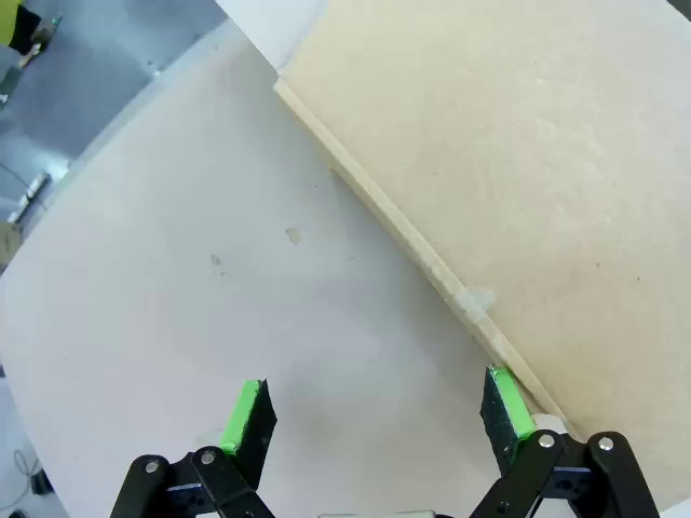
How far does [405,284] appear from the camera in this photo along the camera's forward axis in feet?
0.795

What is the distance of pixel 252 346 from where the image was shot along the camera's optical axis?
24.1cm

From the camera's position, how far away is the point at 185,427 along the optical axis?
234 millimetres

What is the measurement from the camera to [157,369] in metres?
0.242

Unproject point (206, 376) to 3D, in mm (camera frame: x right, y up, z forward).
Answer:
(-85, -71, 240)

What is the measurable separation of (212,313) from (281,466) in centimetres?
11.0

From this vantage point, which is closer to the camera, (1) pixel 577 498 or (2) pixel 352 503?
(1) pixel 577 498

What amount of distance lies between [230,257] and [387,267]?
4.03 inches

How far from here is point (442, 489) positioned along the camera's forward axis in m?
0.218

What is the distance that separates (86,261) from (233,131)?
15.2 centimetres

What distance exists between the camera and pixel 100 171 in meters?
0.276

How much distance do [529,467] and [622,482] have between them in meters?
0.026

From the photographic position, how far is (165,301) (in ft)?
0.820

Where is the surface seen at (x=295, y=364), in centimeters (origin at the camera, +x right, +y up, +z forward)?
(-2.6, -6.0, 23.8)

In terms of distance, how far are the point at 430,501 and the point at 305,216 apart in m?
0.204

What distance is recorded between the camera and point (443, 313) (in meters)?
0.237

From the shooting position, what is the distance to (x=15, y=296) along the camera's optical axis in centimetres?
26.1

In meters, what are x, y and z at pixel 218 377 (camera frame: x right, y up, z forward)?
(-0.076, -0.071, 0.239)

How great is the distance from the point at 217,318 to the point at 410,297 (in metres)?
0.125
